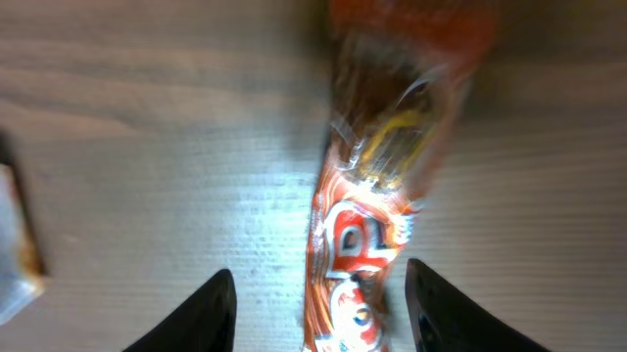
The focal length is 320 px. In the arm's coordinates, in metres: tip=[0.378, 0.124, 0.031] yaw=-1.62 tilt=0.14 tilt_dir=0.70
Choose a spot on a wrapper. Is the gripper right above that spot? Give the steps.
Wrapper: pixel (412, 44)
Where the gripper would land: (317, 240)
Error right in the picture ~ 0.029 m
Error up in the picture ~ 0.070 m
Picture right, in the arm's axes = (cos(yaw), sin(yaw)) = (cos(-1.62), sin(-1.62)) = (-0.049, -0.999)
Picture up, in the arm's axes = (-sin(yaw), cos(yaw)) = (0.999, -0.049)
Move = error right * picture right + error up * picture up = 0.029 * (-0.049, -0.999) + 0.070 * (0.999, -0.049) = (0.069, -0.032) m
New position = tip + move = (0.378, 0.124) + (0.069, -0.032) = (0.447, 0.092) m
Length of the move = sqrt(0.069**2 + (-0.032)**2) = 0.076 m
Lined up (within 0.02 m)? 0.076 >= 0.02, so no
